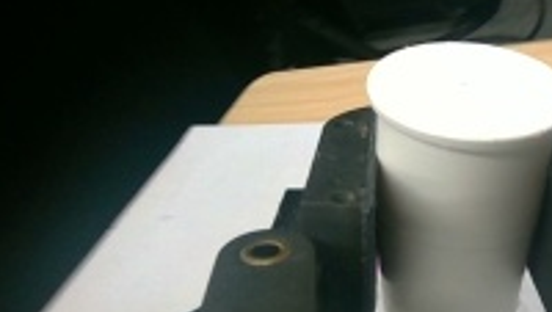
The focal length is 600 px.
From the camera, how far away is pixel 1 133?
1.158 metres

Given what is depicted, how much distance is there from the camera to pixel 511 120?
2.86 inches

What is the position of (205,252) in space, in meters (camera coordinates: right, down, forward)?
(-0.047, 0.068, 0.448)

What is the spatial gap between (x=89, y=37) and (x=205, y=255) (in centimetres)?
90.8

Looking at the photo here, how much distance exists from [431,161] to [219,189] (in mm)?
431

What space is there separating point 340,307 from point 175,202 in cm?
45.7

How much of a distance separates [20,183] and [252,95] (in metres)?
0.703

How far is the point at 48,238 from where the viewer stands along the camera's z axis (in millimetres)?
1202

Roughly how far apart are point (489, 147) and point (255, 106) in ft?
1.764

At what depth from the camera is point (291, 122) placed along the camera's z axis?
54.1 centimetres

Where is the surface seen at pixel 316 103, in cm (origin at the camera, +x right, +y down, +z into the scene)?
(3.7, -4.7, 54.2)

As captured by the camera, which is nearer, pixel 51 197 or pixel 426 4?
pixel 51 197

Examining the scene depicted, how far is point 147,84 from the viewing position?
1.320 m

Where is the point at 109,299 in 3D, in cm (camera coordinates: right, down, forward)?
(-11.8, 10.4, 47.8)

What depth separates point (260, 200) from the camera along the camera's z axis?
455 millimetres

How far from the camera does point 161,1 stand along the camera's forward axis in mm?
1340

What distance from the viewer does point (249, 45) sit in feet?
4.888

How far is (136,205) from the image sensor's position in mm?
558

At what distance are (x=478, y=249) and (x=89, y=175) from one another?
122.8cm
